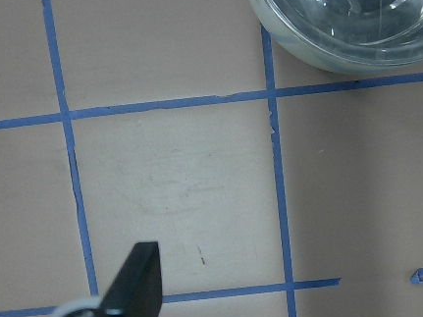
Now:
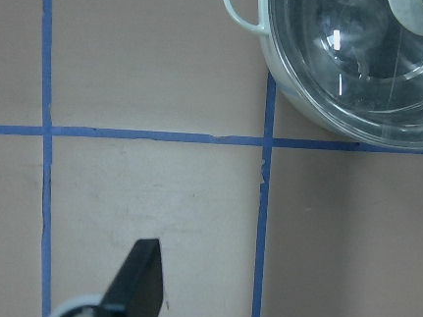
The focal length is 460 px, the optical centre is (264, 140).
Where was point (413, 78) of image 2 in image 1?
[399, 5]
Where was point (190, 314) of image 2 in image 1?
[226, 267]
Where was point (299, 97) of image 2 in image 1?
[291, 38]
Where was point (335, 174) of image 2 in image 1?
[340, 113]
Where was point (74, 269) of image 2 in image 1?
[112, 241]
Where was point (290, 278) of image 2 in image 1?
[313, 219]
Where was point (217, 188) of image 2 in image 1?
[231, 145]
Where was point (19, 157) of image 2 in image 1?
[44, 144]
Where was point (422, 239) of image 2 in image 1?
out of view
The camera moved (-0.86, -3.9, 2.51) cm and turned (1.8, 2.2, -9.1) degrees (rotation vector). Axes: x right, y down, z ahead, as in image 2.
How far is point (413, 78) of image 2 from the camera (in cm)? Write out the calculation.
Match in image 1: (399, 5)
Lens distortion: small
Without the rotation = (399, 5) rotated by (-1.8, -2.2, 9.1) degrees = (397, 43)
Disparity in y = 43 - 78 = -35 px
Pixels from centre = 43 - 140 = -97 px
Depth = (focal length · move down - pixels from centre · move ahead) / disparity = (460 · (-3.9) - (-97) · 2.51) / (-35) = (-1794 - (-243.47)) / (-35) = -1550.53 / (-35) = 44.3 cm
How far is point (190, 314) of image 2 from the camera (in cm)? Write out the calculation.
Match in image 1: (226, 267)
Lens distortion: small
Without the rotation = (226, 267) rotated by (-1.8, -2.2, 9.1) degrees = (187, 274)
Disparity in y = 274 - 314 = -40 px
Pixels from centre = 274 - 140 = 134 px
Depth = (focal length · move down - pixels from centre · move ahead) / disparity = (460 · (-3.9) - 134 · 2.51) / (-40) = (-1794 - 336.34) / (-40) = -2130.34 / (-40) = 53.3 cm
